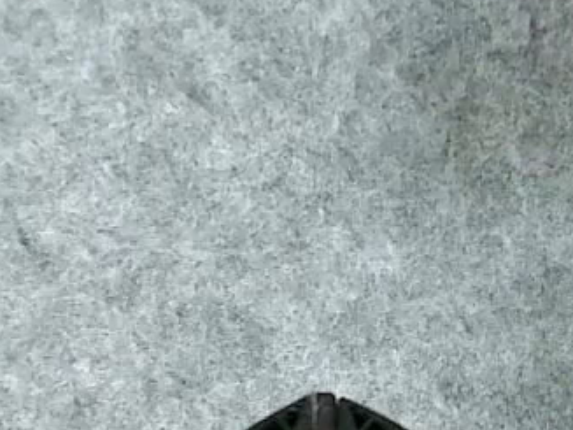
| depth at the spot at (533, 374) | 17.7 centimetres |
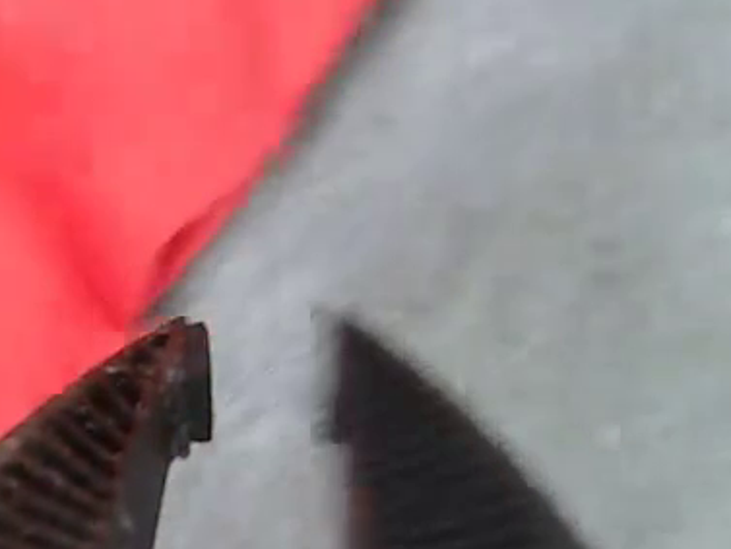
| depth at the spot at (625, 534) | 24.7 centimetres |
